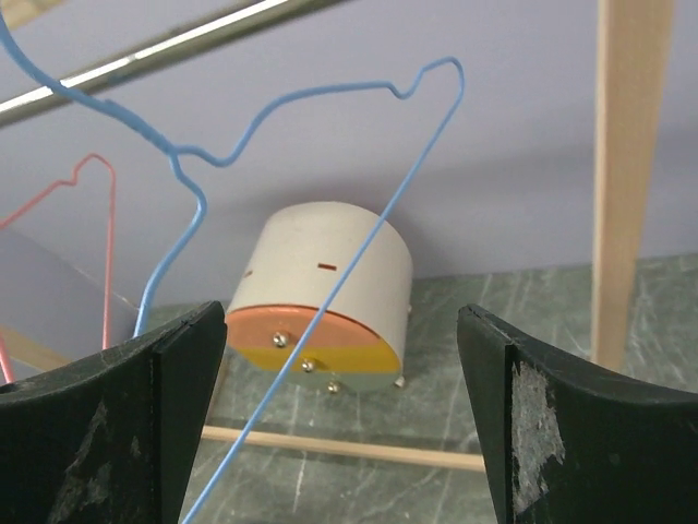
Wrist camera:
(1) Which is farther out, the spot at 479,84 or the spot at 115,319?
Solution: Probably the spot at 115,319.
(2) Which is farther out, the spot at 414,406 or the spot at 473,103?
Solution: Probably the spot at 414,406.
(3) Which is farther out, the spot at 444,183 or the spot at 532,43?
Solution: Probably the spot at 444,183.
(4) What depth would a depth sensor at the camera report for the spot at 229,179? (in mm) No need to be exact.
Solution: Somewhere near 627mm.
